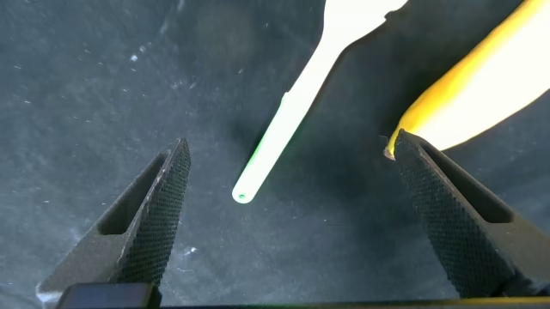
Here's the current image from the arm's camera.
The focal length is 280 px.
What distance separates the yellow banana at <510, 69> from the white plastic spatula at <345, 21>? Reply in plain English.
About 0.075 m.
